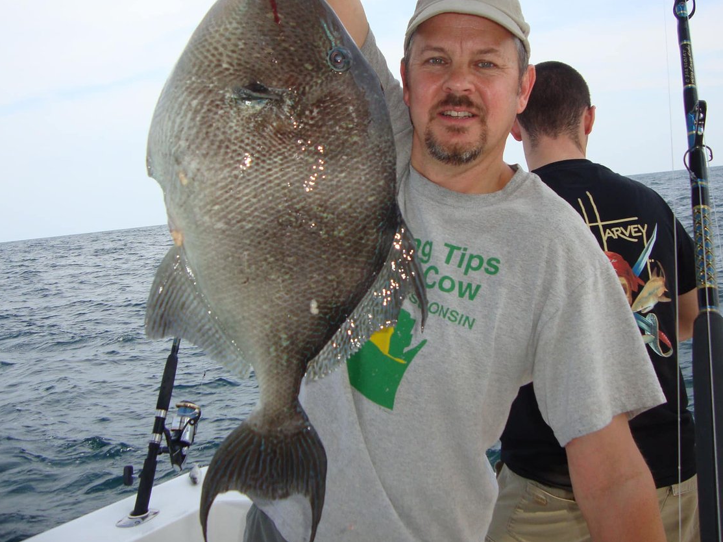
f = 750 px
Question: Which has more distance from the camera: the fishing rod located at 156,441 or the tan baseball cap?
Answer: The fishing rod

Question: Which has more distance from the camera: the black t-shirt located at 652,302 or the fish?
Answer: The black t-shirt

